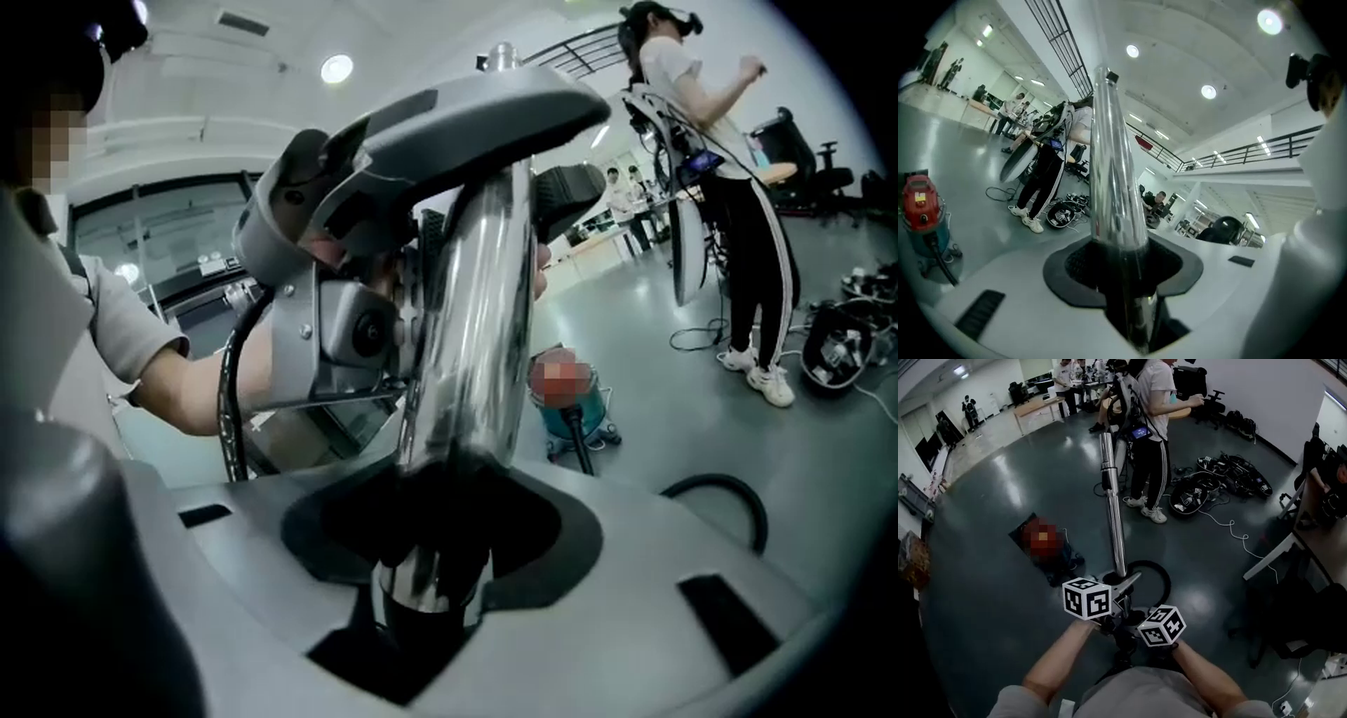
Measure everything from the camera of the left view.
[request] So which is further, the spot at pixel (x=626, y=416) or the spot at pixel (x=540, y=349)?
[reply] Depth comparison of the spot at pixel (x=626, y=416) and the spot at pixel (x=540, y=349): the farther is the spot at pixel (x=540, y=349).
[request] What's the z-distance of the spot at pixel (x=616, y=466) from the camera? No need to be exact.
[reply] The camera is separated from the spot at pixel (x=616, y=466) by 0.7 meters.
[request] What's the depth to the spot at pixel (x=585, y=321)? No need to be exact.
[reply] The z-distance from the camera to the spot at pixel (x=585, y=321) is 1.9 meters.
[request] Checking: how far is the spot at pixel (x=549, y=320) from my camera right now? No need to be exact.
[reply] From the lens, the spot at pixel (x=549, y=320) is about 2.6 meters away.
[request] Let me know whether the spot at pixel (x=385, y=413) is farther from the camera than 2 meters. Write 1 for yes and 0 for no.
[reply] 1
[request] Compute the depth of the spot at pixel (x=380, y=420) in camera coordinates. No need to be exact.
[reply] The spot at pixel (x=380, y=420) has a depth from the camera of 2.7 meters.
[request] How far do you reckon the spot at pixel (x=616, y=466) is from the spot at pixel (x=540, y=349)? No need to be exact.
[reply] The vector from the spot at pixel (x=616, y=466) to the spot at pixel (x=540, y=349) has a length of 1.5 meters.
